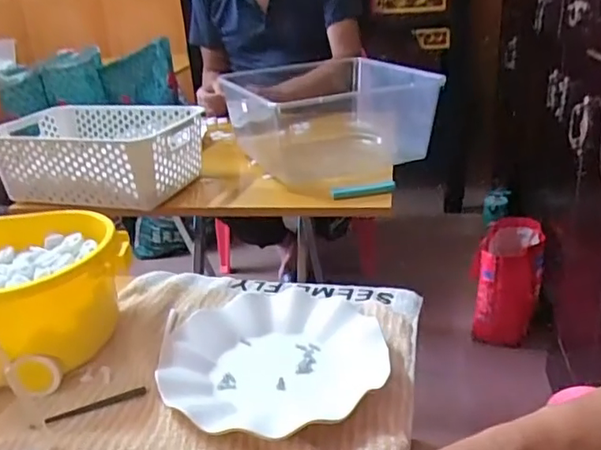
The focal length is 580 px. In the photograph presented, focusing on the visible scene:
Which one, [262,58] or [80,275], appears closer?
[80,275]

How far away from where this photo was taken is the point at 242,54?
163.3 cm

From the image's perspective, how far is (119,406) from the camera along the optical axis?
45.4 centimetres

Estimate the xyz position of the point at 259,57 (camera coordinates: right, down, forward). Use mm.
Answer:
(-118, -481, 1661)

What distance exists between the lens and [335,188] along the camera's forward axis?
884mm

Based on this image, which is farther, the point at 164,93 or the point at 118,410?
the point at 164,93

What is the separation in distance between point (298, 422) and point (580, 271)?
1091 millimetres

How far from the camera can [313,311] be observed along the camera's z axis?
1.790 ft

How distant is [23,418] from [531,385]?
107.4 cm

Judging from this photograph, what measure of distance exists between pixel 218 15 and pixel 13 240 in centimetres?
107.8

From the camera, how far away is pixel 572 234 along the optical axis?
4.221 feet

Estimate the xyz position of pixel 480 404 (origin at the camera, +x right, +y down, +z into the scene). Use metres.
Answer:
(0.365, 0.364, 1.158)

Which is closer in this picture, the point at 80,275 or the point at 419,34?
the point at 80,275

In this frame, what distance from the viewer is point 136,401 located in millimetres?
456

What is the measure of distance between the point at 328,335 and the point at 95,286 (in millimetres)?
203

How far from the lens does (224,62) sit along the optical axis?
164.9 centimetres

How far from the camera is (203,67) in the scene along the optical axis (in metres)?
1.64

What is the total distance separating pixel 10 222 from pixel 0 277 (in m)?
0.07

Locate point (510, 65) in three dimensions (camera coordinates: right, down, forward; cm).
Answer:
(63.7, -48.2, 175.1)

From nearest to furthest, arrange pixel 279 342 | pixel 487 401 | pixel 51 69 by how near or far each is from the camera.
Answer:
pixel 279 342 → pixel 487 401 → pixel 51 69

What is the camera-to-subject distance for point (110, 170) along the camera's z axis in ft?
2.74

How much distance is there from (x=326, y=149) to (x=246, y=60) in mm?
700

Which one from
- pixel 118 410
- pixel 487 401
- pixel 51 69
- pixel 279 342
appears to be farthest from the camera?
pixel 51 69
